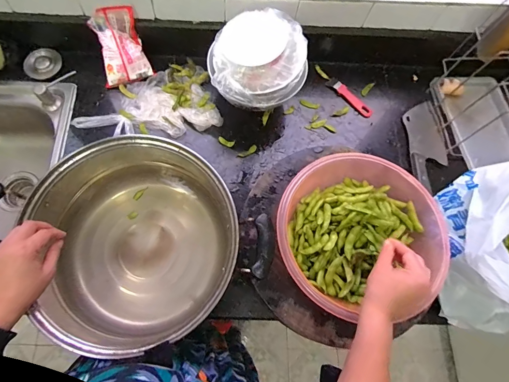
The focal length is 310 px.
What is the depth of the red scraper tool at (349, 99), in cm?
72.8
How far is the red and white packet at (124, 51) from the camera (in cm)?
68.6
